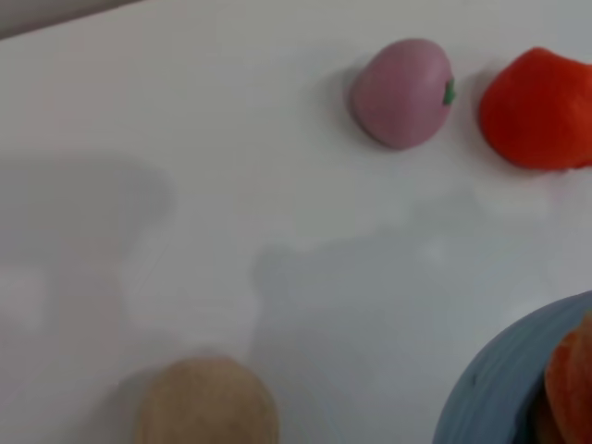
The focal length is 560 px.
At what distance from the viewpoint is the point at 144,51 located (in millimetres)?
339

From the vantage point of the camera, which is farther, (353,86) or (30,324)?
(353,86)

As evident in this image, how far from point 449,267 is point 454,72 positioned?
0.499 ft

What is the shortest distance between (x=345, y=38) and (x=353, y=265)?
16.6cm

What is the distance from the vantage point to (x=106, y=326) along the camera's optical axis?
275 millimetres

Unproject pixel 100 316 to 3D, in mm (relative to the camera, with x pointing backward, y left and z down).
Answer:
(-275, 92, 45)

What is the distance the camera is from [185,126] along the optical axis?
328 millimetres

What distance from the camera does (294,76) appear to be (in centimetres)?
36.6

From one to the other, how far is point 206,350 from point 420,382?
0.391ft

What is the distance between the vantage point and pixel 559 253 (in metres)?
0.374

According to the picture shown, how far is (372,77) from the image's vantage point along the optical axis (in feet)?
1.136

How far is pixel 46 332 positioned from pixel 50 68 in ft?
0.485

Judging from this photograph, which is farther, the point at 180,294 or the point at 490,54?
the point at 490,54

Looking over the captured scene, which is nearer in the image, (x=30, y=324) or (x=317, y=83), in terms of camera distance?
(x=30, y=324)

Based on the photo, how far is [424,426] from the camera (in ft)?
0.995

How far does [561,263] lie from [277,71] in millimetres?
222

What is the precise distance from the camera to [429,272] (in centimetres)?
34.0

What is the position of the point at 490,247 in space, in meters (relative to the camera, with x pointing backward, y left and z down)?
(-0.360, -0.127, 0.015)

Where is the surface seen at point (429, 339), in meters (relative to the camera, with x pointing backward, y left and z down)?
(-0.323, -0.080, 0.066)

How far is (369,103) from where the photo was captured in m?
0.349

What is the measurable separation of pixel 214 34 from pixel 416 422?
260mm
